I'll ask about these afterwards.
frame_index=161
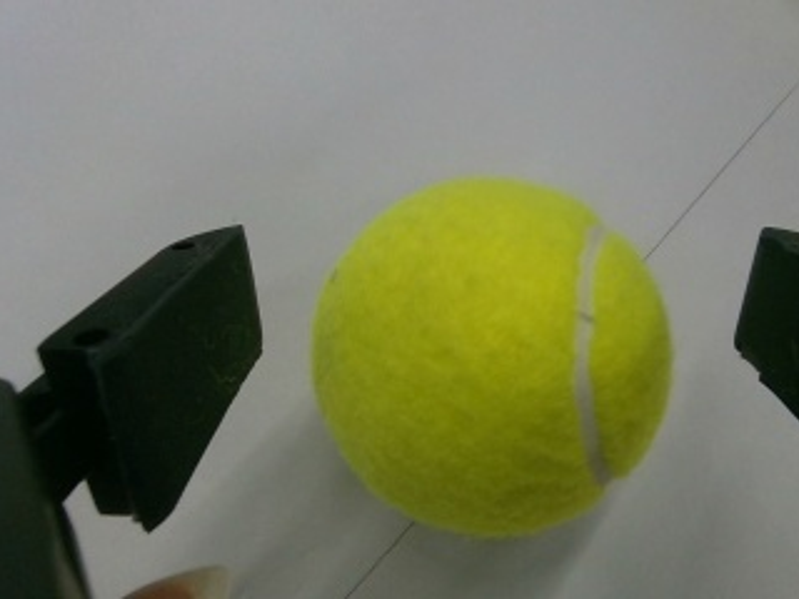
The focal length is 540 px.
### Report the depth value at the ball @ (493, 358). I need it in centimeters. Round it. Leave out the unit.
7

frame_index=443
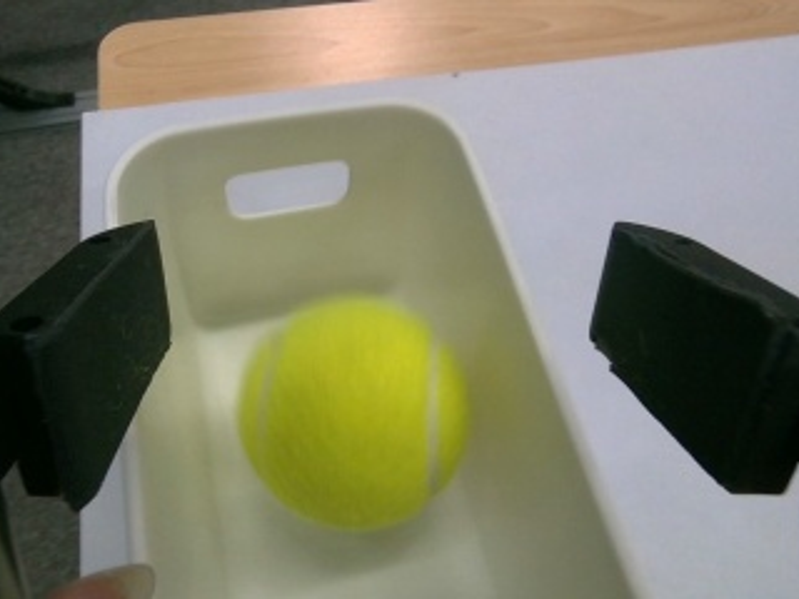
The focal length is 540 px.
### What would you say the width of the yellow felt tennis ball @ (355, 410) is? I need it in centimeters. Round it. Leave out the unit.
7

